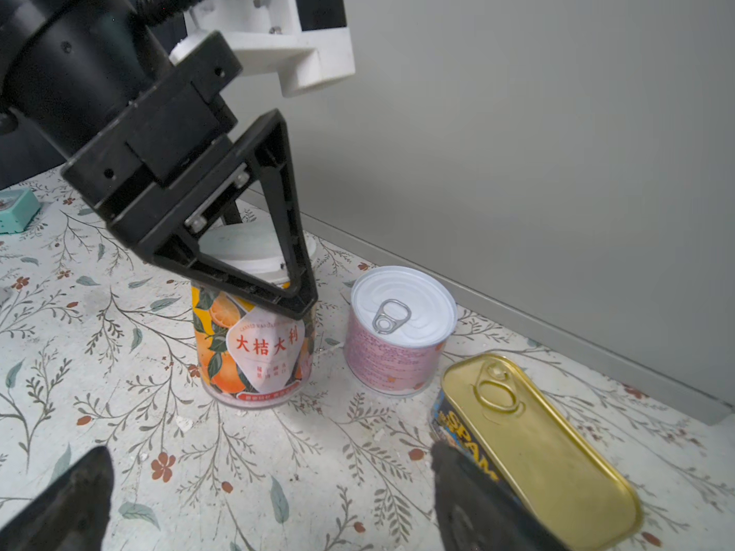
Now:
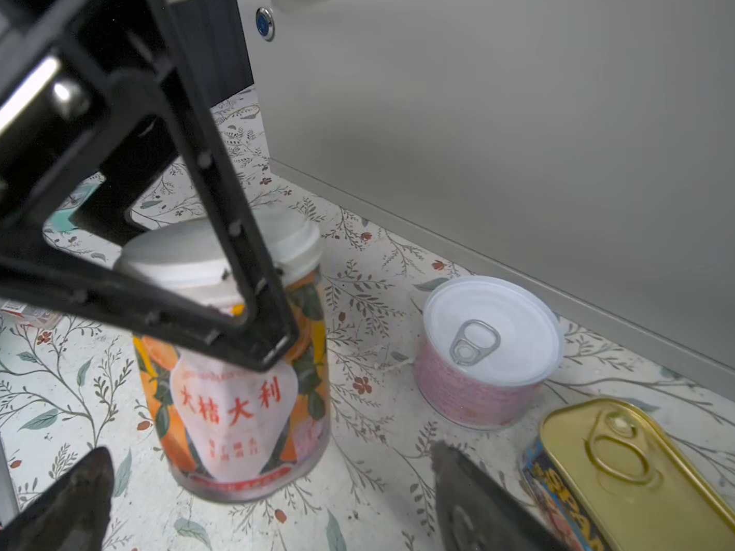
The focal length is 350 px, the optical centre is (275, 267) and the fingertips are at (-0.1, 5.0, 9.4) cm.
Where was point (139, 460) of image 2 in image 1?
[79, 454]
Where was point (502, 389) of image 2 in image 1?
[414, 350]
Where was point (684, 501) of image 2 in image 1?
[540, 422]
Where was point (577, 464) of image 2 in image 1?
[468, 403]
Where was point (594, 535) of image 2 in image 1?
[482, 456]
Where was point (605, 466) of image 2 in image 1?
[487, 402]
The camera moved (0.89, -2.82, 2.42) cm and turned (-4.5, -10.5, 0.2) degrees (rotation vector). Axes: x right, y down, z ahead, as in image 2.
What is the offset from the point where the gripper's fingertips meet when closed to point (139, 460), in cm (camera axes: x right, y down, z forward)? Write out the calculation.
In image 1: (79, 454)
Lens distortion: small
Corrected for the turn = (79, 454) rotated by (4.5, 10.5, -0.2) degrees = (162, 408)
Disparity in y = 408 − 460 = -52 px
Pixels from centre = 408 − 267 = 141 px
Depth = (focal length × move down − pixels from centre × move ahead) / disparity = (350 × (-2.82) − 141 × 2.42) / (-52) = (-987 − 341.22) / (-52) = -1328.22 / (-52) = 25.5 cm
Right of the camera ≈ -10.0 cm
Down from the camera ≈ 13.2 cm
From the fingertips = (right, down, depth) − fingertips = (-10.0, 13.2, 25.5) − (-0.1, 5.0, 9.4) = (-9.9, 8.2, 16.1) cm
Is that point where the fingertips would close? no
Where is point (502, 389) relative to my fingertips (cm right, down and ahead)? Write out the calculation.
In image 1: (414, 350)
Lens distortion: small
Corrected for the turn = (414, 350) rotated by (4.5, 10.5, -0.2) degrees = (492, 327)
Disparity in y = 327 − 389 = -62 px
Pixels from centre = 327 − 267 = 60 px
Depth = (focal length × move down − pixels from centre × move ahead) / disparity = (350 × (-2.82) − 60 × 2.42) / (-62) = (-987 − 145.2) / (-62) = -1132.2 / (-62) = 18.3 cm
Right of the camera ≈ 12.0 cm
Down from the camera ≈ 5.9 cm
From the fingertips = (right, down, depth) − fingertips = (12.0, 5.9, 18.3) − (-0.1, 5.0, 9.4) = (12.1, 0.9, 8.9) cm
Is that point where the fingertips would close? no
